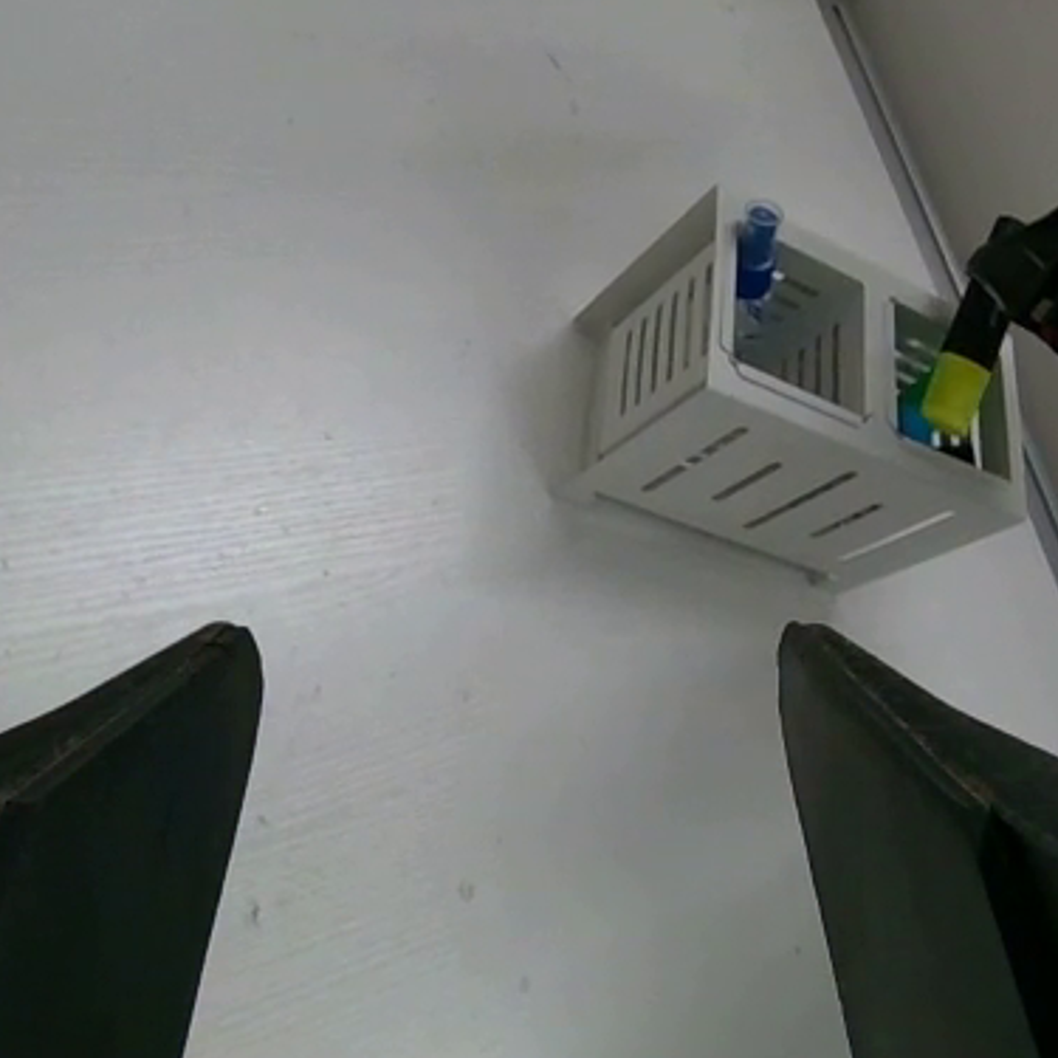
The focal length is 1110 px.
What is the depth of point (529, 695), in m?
0.505
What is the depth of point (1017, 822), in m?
0.079
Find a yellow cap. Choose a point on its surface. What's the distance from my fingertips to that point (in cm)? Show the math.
Where the fingertips would meet: at (514, 644), depth ≈ 14.9 cm
Yellow cap: at (955, 393), depth ≈ 48.8 cm
Forward = object depth − fingertip depth = 48.8 − 14.9 = 33.9 cm
Right of the fingertips ≈ 18.2 cm
Down from the fingertips ≈ -7.4 cm
Total distance = √(forward² + right² + down²) = √(33.9² + 18.2² + (-7.4)²) = 39.2 cm
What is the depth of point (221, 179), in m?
0.509
